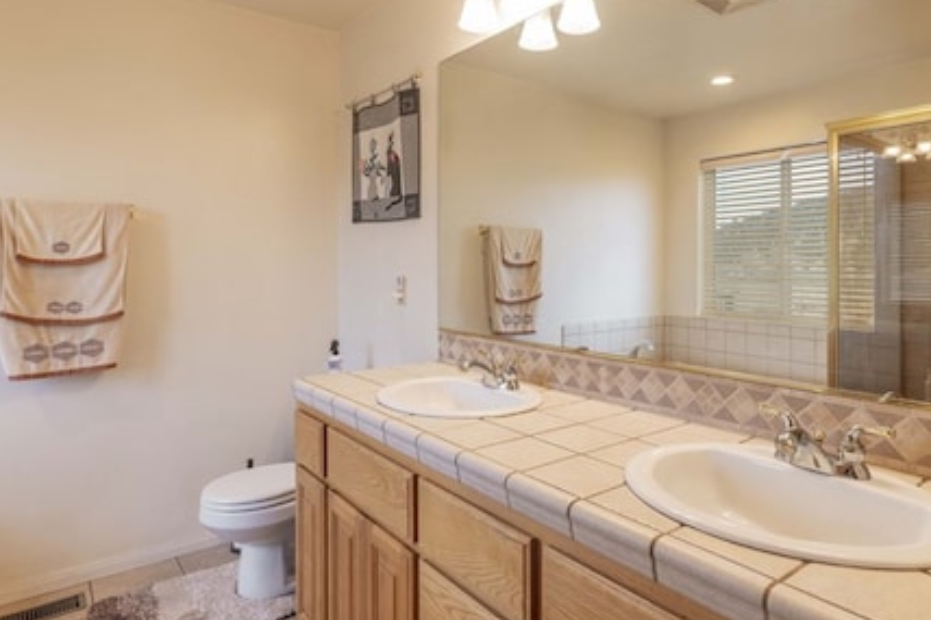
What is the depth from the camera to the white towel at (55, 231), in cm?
212.9
